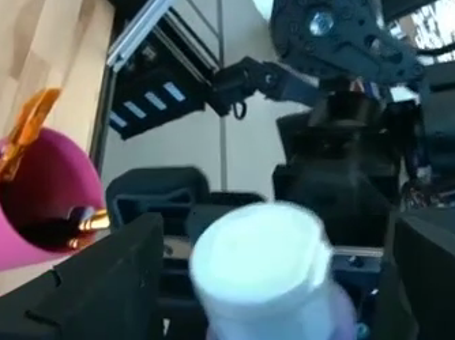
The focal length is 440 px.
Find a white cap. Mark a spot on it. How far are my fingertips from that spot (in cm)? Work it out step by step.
Where the fingertips would meet: pixel (281, 233), depth ≈ 11.0 cm
White cap: pixel (259, 261), depth ≈ 8.6 cm
Forward = object depth − fingertip depth = 8.6 − 11.0 = -2.4 cm
Right of the fingertips ≈ -0.7 cm
Down from the fingertips ≈ 0.1 cm
Straight-line distance = √(forward² + right² + down²) = √((-2.4)² + (-0.7)² + 0.1²) = 2.5 cm
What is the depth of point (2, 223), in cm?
21.3
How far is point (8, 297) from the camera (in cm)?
6.6
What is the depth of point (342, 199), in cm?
17.4
